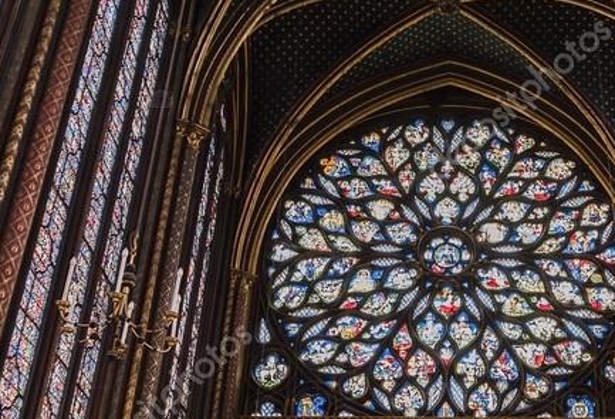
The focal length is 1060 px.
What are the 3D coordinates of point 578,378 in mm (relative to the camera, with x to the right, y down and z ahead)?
(5929, 3709, 22776)

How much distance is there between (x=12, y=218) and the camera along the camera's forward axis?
1107cm

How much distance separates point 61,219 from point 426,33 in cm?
1319

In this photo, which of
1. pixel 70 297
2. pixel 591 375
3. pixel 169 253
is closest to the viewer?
pixel 70 297

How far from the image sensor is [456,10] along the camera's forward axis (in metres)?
23.4

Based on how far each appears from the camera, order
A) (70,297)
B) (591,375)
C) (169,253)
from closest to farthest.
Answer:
1. (70,297)
2. (169,253)
3. (591,375)

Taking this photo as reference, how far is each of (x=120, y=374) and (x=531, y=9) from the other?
42.4ft

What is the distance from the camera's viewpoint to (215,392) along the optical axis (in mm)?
21931

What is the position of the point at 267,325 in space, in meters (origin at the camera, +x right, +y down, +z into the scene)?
(-0.86, 2.61, 24.26)

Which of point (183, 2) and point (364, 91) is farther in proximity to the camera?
point (364, 91)

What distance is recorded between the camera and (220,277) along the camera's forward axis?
23056 millimetres

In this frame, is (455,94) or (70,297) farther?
(455,94)

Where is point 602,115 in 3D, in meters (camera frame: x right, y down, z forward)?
(6.86, -2.18, 23.98)

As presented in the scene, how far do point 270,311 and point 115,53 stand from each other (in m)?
10.2

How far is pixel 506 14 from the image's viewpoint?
77.6 feet

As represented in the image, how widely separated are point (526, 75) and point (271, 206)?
6878mm

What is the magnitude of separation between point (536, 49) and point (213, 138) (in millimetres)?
7726

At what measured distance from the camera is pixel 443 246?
986 inches

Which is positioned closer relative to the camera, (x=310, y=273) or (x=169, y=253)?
(x=169, y=253)

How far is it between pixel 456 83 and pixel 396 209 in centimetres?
346

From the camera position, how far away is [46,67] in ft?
39.6

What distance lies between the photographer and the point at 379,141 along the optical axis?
1047 inches

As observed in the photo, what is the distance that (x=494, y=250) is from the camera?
974 inches
